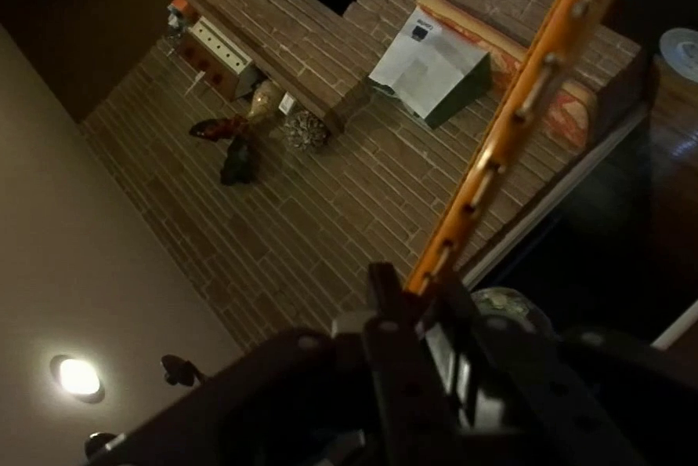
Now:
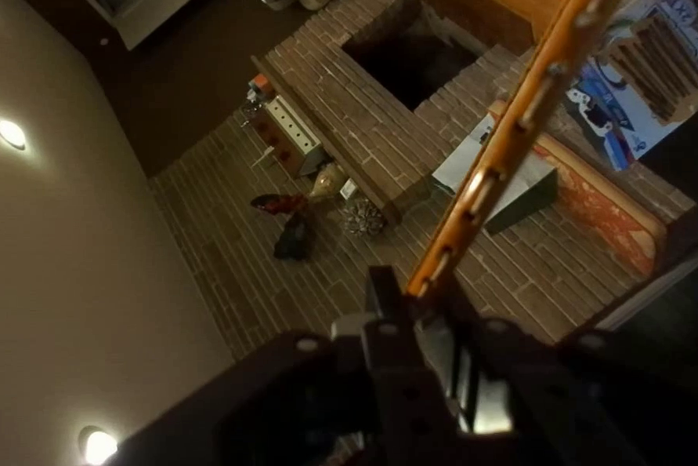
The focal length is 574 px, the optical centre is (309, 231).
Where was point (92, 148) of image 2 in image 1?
[10, 94]
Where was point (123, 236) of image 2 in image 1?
[61, 179]
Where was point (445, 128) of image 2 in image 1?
[376, 29]
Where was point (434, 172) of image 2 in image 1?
[370, 74]
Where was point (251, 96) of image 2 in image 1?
[172, 21]
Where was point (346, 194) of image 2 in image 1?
[285, 109]
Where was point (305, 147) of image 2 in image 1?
[237, 67]
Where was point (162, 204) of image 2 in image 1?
[97, 147]
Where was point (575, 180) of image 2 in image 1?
[507, 61]
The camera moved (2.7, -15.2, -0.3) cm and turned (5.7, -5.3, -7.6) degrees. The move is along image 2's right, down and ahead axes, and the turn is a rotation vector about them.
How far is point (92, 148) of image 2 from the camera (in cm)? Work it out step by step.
Match in image 1: (10, 94)
Lens distortion: small
Corrected for the turn = (10, 94) rotated by (-5.7, 5.3, 7.6) degrees = (95, 125)
Disparity in y = 125 - 148 = -23 px
Pixels from centre = 125 - 231 = -106 px
Depth = (focal length * move down - pixels from centre * move ahead) / disparity = (574 * (-15.2) - (-106) * (-0.3)) / (-23) = (-8724.8 - 31.8) / (-23) = -8756.6 / (-23) = 380.7 cm
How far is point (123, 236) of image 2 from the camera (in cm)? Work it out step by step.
Match in image 1: (61, 179)
Lens distortion: small
Corrected for the turn = (61, 179) rotated by (-5.7, 5.3, 7.6) degrees = (128, 209)
Disparity in y = 209 - 236 = -27 px
Pixels from centre = 209 - 231 = -22 px
Depth = (focal length * move down - pixels from centre * move ahead) / disparity = (574 * (-15.2) - (-22) * (-0.3)) / (-27) = (-8724.8 - 6.6) / (-27) = -8731.4 / (-27) = 323.4 cm
